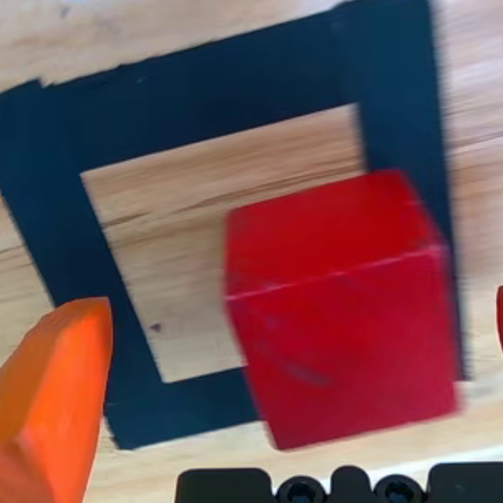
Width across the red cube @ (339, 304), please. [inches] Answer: That'd be about 1.6 in.
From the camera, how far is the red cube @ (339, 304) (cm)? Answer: It's roughly 11.9 cm from the lens.
